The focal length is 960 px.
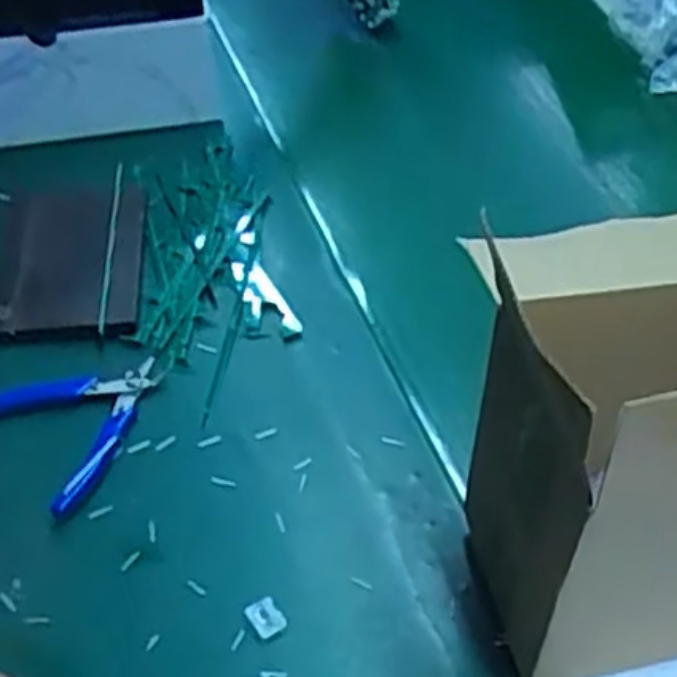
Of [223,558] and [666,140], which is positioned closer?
[223,558]

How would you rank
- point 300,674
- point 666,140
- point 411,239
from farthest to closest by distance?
point 411,239 → point 666,140 → point 300,674

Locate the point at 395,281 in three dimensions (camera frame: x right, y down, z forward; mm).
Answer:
(69, -64, 1146)

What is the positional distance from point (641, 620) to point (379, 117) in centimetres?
67.3

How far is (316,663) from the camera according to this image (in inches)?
20.25

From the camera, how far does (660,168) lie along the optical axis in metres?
0.98

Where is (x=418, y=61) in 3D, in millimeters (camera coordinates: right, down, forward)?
(78, -251, 941)

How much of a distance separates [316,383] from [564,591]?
27.9 cm

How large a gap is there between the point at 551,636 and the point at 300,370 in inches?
11.38

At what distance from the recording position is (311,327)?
697 millimetres

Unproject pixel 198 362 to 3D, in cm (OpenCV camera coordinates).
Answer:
(-9.1, 1.8, 66.7)

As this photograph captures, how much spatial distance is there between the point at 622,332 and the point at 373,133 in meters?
0.61

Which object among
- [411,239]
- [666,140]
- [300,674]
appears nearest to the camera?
[300,674]

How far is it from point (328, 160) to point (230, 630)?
0.68 meters

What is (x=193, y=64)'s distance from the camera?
0.79 meters

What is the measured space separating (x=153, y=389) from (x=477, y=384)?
1.928ft

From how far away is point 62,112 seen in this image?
2.626ft

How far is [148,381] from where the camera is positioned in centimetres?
64.7

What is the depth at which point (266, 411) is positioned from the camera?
636mm

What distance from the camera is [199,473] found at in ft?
1.98

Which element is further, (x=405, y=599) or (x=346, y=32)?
(x=346, y=32)

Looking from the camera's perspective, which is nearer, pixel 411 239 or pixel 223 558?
pixel 223 558

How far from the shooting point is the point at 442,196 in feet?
3.45
